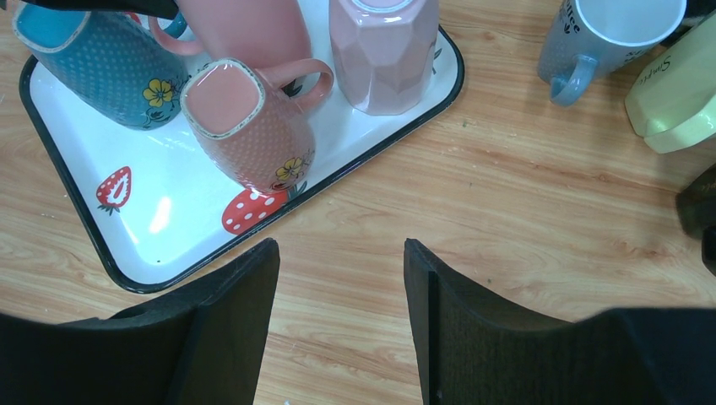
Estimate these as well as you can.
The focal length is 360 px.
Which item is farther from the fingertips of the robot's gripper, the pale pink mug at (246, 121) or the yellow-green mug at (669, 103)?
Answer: The yellow-green mug
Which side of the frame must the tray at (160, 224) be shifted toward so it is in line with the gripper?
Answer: Right
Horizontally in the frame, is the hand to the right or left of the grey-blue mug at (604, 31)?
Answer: Left
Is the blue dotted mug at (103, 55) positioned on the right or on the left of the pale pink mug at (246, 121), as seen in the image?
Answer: Left
